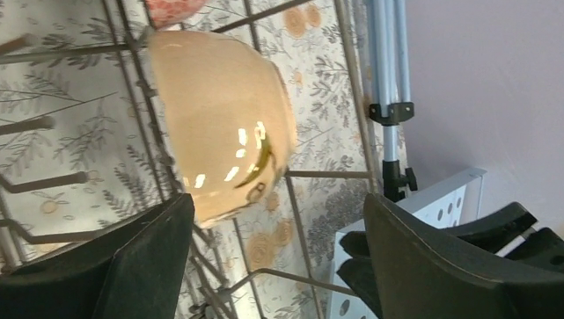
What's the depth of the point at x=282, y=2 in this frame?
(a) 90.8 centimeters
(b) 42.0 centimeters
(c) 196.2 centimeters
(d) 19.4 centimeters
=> b
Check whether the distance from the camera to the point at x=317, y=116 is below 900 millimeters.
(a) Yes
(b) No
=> a
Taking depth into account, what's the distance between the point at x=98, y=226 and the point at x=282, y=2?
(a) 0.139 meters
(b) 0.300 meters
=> b
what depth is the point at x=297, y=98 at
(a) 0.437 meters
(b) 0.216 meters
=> a
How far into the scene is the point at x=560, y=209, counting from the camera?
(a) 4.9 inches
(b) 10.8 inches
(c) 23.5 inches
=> c
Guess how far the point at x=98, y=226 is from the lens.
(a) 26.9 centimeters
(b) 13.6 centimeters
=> a
